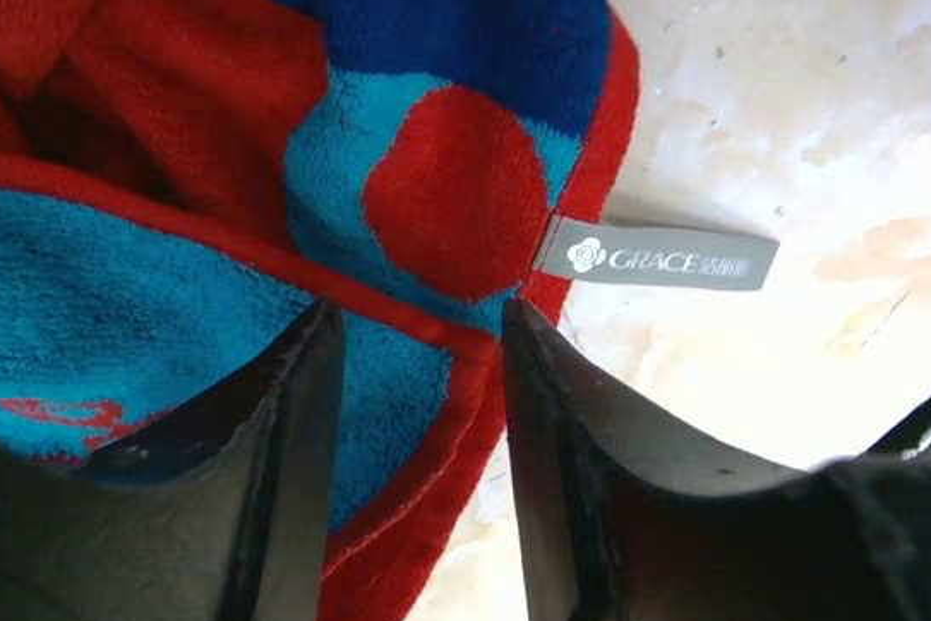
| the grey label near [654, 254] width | 1.4 cm |
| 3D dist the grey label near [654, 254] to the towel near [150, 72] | 11.3 cm |
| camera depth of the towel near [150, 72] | 13.4 cm |
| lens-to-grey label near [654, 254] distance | 16.9 cm |
